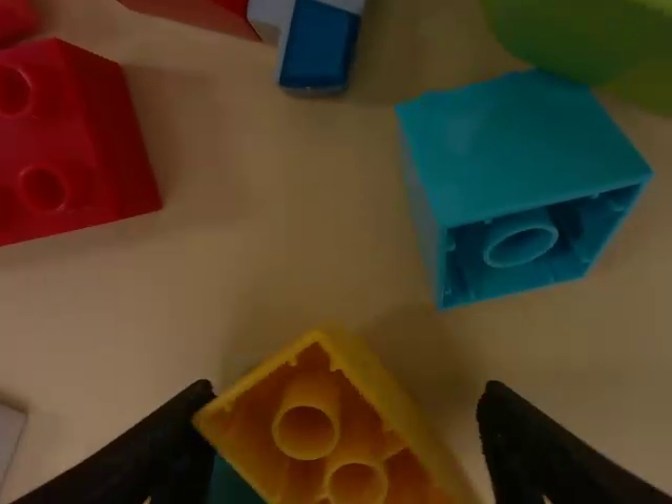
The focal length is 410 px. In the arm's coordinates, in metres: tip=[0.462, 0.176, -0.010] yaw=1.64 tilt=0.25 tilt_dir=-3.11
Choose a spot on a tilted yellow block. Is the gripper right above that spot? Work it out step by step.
Tilted yellow block: at (362, 415)
Going straight down, the gripper lands at: (347, 404)
Gap right in the picture ≈ 0.004 m
Gap up in the picture ≈ 0.002 m
Picture right, in the arm's axes = (cos(yaw), sin(yaw)) = (cos(1.64), sin(1.64)) = (-0.069, 0.998)
Picture up, in the arm's axes = (-sin(yaw), cos(yaw)) = (-0.998, -0.069)
Move = gap right × picture right + gap up × picture up = 0.004 × (-0.069, 0.998) + 0.002 × (-0.998, -0.069) = (-0.002, 0.004) m
Goal = tip + move = (0.462, 0.176) + (-0.002, 0.004) = (0.460, 0.180) m
Distance to move = √((-0.002)² + 0.004²) = 0.004 m
Lined up (within 0.02 m)? 0.004 < 0.02, so yes
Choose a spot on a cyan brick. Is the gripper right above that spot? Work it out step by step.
Cyan brick: at (516, 147)
Going straight down, the gripper lands at: (347, 404)
Gap right in the picture ≈ 0.028 m
Gap up in the picture ≈ 0.056 m
Picture right, in the arm's axes = (cos(yaw), sin(yaw)) = (cos(1.64), sin(1.64)) = (-0.069, 0.998)
Picture up, in the arm's axes = (-sin(yaw), cos(yaw)) = (-0.998, -0.069)
Move = gap right × picture right + gap up × picture up = 0.028 × (-0.069, 0.998) + 0.056 × (-0.998, -0.069) = (-0.058, 0.024) m
Goal = tip + move = (0.462, 0.176) + (-0.058, 0.024) = (0.404, 0.200) m
Distance to move = √((-0.058)² + 0.024²) = 0.063 m
Lined up (within 0.02 m)? 0.063 ≥ 0.02, so no
